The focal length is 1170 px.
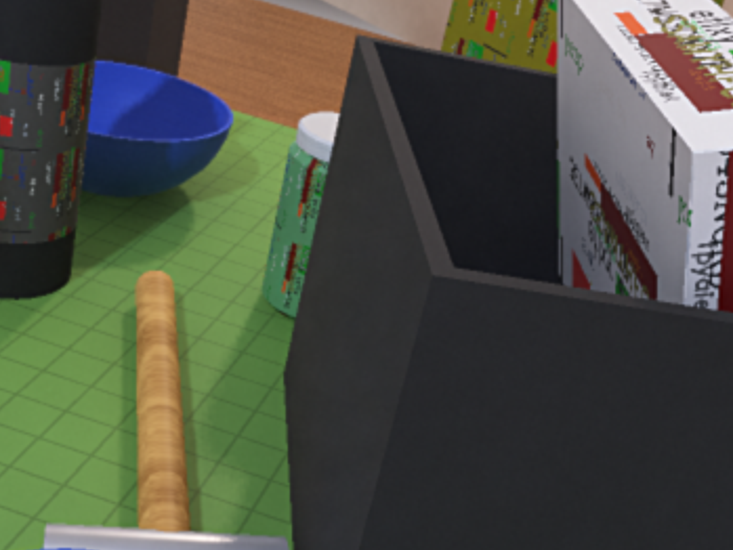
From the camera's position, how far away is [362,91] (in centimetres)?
59.4

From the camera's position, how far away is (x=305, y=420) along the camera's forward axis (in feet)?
2.01

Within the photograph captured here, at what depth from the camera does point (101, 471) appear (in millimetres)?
610

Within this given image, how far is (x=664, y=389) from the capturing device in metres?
0.41

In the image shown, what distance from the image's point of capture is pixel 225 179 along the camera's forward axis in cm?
101.3

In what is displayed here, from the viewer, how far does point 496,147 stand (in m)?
0.68

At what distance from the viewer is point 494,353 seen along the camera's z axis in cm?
39.5

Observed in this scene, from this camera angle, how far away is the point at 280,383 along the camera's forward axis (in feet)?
2.39
